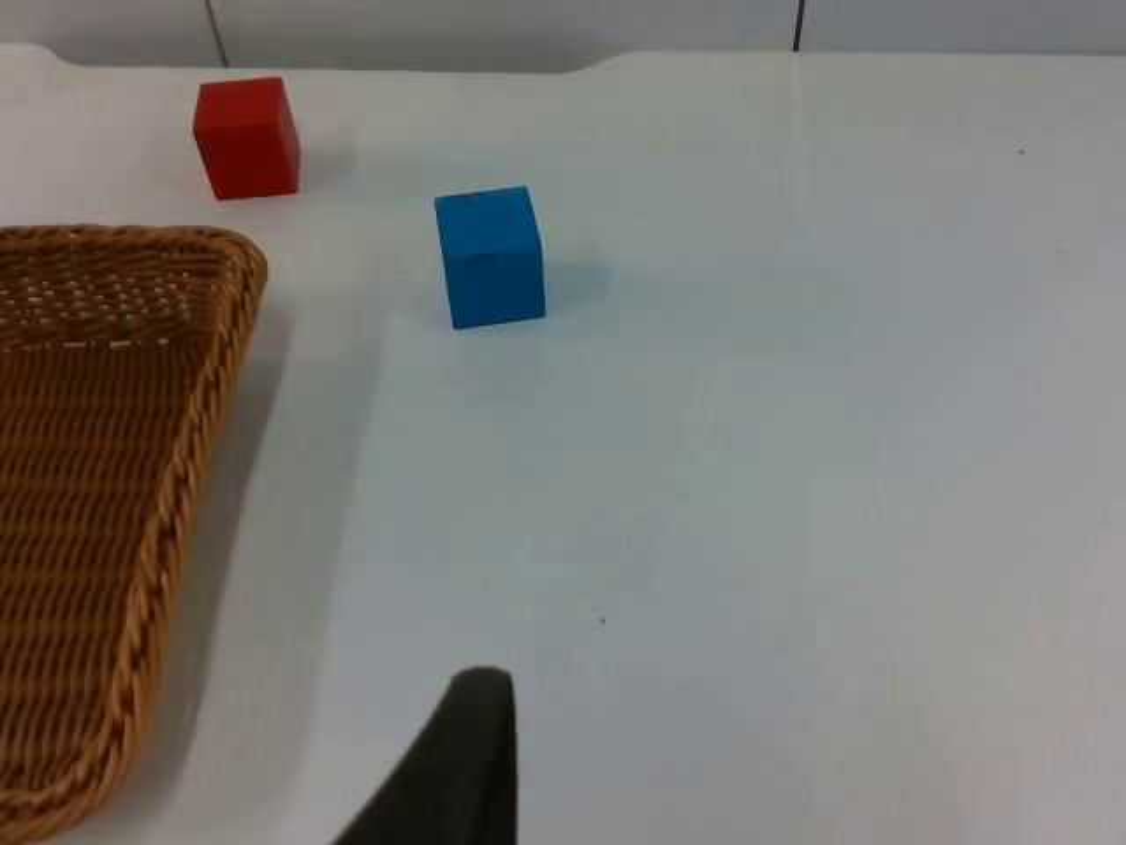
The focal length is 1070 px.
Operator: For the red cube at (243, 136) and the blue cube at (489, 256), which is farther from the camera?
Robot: The red cube.
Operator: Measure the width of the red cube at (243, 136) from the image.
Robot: 0.058 m, roughly.
